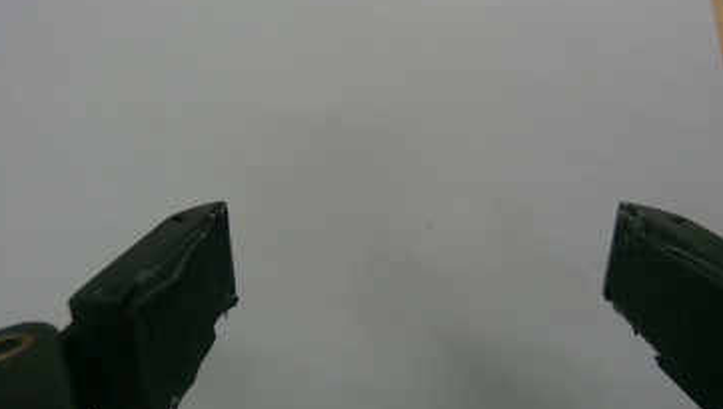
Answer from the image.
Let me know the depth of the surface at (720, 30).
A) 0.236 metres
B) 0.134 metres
A
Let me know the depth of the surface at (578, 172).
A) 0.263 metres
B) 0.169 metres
B
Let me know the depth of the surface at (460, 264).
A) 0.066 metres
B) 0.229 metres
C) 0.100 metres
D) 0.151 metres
D
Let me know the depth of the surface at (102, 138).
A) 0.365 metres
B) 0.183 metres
B
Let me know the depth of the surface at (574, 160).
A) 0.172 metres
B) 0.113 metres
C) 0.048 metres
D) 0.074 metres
A
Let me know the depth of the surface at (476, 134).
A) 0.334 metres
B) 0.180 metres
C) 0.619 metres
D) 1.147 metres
B
